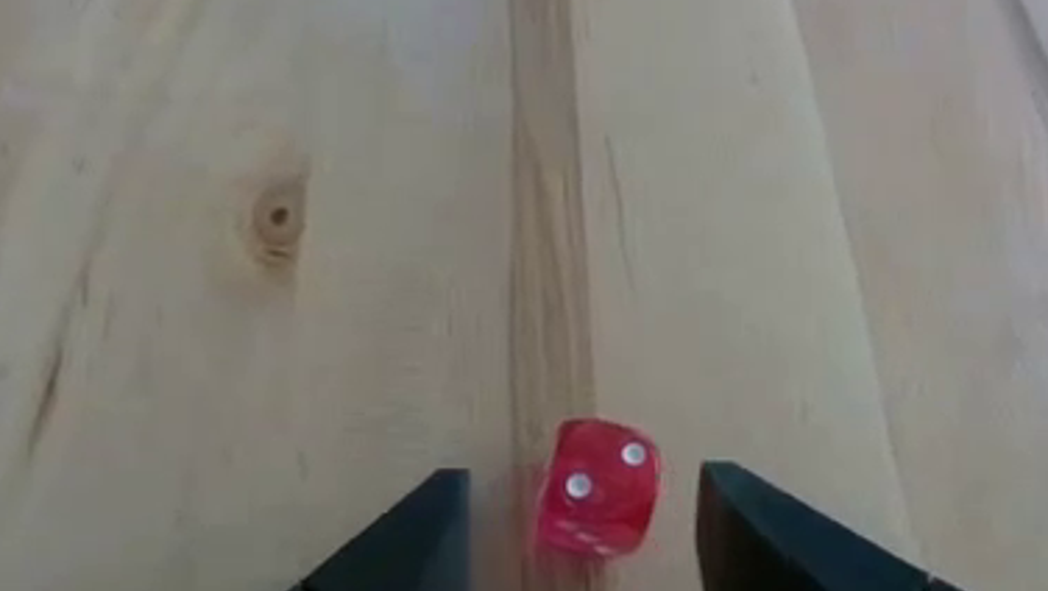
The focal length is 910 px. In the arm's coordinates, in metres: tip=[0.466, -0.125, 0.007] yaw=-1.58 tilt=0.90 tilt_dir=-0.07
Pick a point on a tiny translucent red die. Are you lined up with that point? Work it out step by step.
Tiny translucent red die: at (595, 489)
Where the gripper would land if lowered vertically: (599, 526)
Offset right in the picture ≈ -0.001 m
Offset up in the picture ≈ 0.004 m
Picture right, in the arm's axes = (cos(yaw), sin(yaw)) = (cos(-1.58), sin(-1.58)) = (-0.009, -1.000)
Picture up, in the arm's axes = (-sin(yaw), cos(yaw)) = (1.000, -0.009)
Move = offset right × picture right + offset up × picture up = -0.001 × (-0.009, -1.000) + 0.004 × (1.000, -0.009) = (0.004, 0.001) m
Goal = tip + move = (0.466, -0.125) + (0.004, 0.001) = (0.470, -0.124) m
Length of the move = √(0.004² + 0.001²) = 0.004 m
Lined up (within 0.02 m)? 0.004 < 0.02, so yes
